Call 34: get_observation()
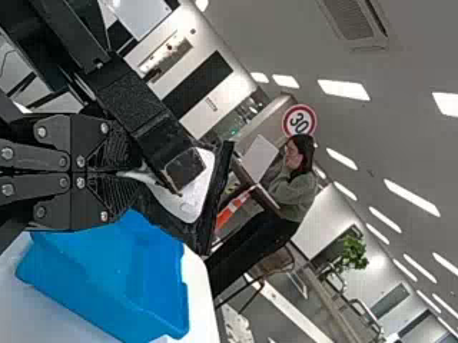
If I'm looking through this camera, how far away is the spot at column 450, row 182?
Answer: Approx. 3.57 metres.
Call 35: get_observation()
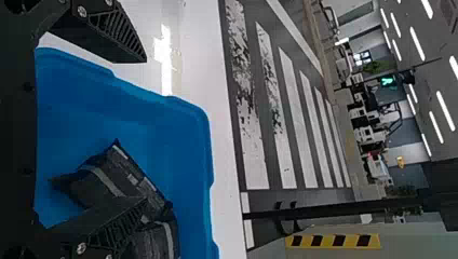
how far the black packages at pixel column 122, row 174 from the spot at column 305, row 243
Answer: Approx. 2.29 metres.
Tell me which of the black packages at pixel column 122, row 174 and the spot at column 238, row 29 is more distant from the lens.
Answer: The spot at column 238, row 29.
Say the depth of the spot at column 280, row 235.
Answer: Approx. 2.21 metres.
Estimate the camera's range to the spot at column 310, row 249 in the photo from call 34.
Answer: Approx. 7.06 metres.
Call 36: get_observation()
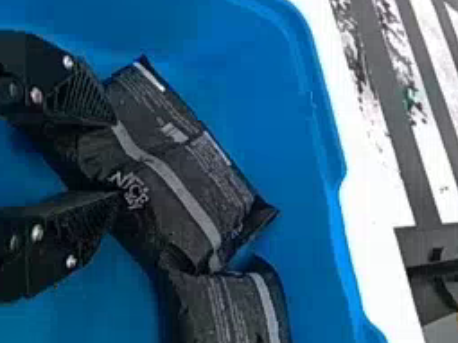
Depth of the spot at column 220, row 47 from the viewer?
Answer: Approx. 0.26 metres.
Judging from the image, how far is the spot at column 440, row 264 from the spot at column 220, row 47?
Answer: Approx. 1.41 metres.
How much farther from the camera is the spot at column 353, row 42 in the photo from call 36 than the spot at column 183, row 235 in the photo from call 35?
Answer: 1.74 metres.
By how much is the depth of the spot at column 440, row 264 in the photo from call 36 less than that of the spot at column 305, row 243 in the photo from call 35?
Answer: 0.80 metres.
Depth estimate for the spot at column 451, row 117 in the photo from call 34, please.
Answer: Approx. 2.82 metres.
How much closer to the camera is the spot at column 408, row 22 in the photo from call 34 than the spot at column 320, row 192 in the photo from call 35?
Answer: 1.15 metres.
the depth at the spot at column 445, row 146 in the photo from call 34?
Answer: Approx. 3.19 metres.
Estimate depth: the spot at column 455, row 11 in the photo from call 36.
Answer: Approx. 3.51 metres.
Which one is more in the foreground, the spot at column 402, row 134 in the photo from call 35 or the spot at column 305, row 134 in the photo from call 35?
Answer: The spot at column 305, row 134 in the photo from call 35.
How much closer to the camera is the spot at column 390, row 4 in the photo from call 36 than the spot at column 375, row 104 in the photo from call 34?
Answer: 1.18 metres.
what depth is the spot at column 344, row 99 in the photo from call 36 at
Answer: Approx. 0.38 metres.
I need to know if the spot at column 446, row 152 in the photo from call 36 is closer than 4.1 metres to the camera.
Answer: Yes.
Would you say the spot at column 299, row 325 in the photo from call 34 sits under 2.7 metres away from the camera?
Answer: No.
